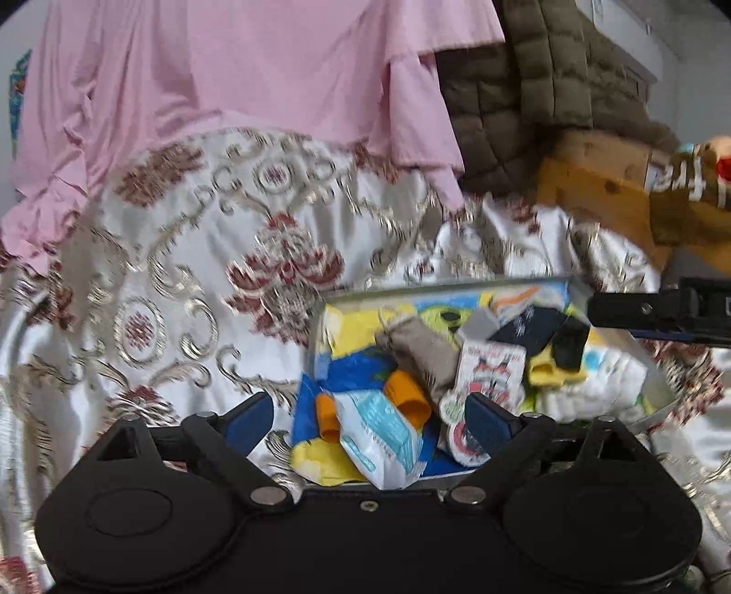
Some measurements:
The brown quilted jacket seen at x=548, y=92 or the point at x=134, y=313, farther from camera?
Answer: brown quilted jacket seen at x=548, y=92
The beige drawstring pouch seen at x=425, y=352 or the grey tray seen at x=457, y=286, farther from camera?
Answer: grey tray
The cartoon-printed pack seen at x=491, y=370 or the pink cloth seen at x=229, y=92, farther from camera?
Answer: pink cloth
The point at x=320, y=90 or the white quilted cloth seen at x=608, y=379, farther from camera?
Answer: point at x=320, y=90
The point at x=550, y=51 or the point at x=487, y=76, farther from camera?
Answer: point at x=487, y=76
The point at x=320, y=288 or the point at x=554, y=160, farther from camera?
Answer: point at x=554, y=160
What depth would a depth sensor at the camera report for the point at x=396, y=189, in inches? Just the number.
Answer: 20.1
